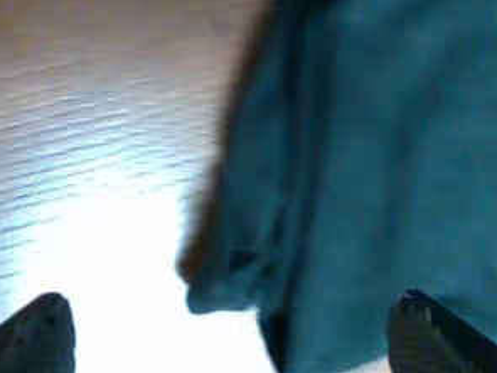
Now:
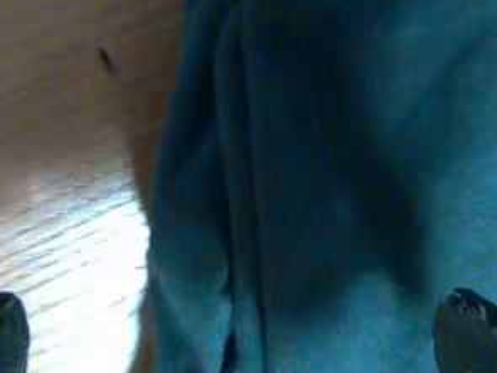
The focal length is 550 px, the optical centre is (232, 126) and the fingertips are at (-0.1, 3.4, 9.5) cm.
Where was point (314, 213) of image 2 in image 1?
[347, 145]
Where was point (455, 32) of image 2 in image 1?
[445, 48]
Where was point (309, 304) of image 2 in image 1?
[339, 200]
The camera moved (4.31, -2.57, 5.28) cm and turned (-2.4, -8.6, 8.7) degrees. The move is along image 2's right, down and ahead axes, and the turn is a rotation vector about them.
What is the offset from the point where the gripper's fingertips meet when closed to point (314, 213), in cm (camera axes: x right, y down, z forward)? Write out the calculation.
Same point in image 1: (347, 145)
Lens distortion: small
Corrected for the turn = (347, 145) rotated by (2.4, 8.6, -8.7) degrees = (436, 97)
Disparity in x = 436 - 314 = 122 px
Pixels from centre = 436 - 232 = 204 px
Depth = (focal length * move right - pixels from centre * move ahead) / disparity = (550 * 4.31 - 204 * 5.28) / 122 = (2370.5 - 1077.12) / 122 = 1293.38 / 122 = 10.6 cm
Right of the camera = (x - centre x) * depth / focal length = (314 - 232) * 10.6 / 550 = 1.6 cm
Down from the camera = (y - centre y) * depth / focal length = (213 - 126) * 10.6 / 550 = 1.7 cm
Offset = (right, down, depth) - fingertips = (1.6, 1.7, 10.6) - (-0.1, 3.4, 9.5) = (1.7, -1.7, 1.1) cm
Between the fingers? no
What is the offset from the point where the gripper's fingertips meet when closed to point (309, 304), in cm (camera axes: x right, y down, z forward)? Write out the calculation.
Same point in image 1: (339, 200)
Lens distortion: small
Corrected for the turn = (339, 200) rotated by (2.4, 8.6, -8.7) degrees = (436, 155)
Disparity in y = 155 - 304 = -149 px
Pixels from centre = 155 - 126 = 29 px
Depth = (focal length * move down - pixels from centre * move ahead) / disparity = (550 * (-2.57) - 29 * 5.28) / (-149) = (-1413.5 - 153.12) / (-149) = -1566.62 / (-149) = 10.5 cm
Right of the camera = (x - centre x) * depth / focal length = (309 - 232) * 10.5 / 550 = 1.5 cm
Down from the camera = (y - centre y) * depth / focal length = (304 - 126) * 10.5 / 550 = 3.4 cm
Offset = (right, down, depth) - fingertips = (1.5, 3.4, 10.5) - (-0.1, 3.4, 9.5) = (1.6, 0.0, 1.0) cm
Between the fingers? maybe
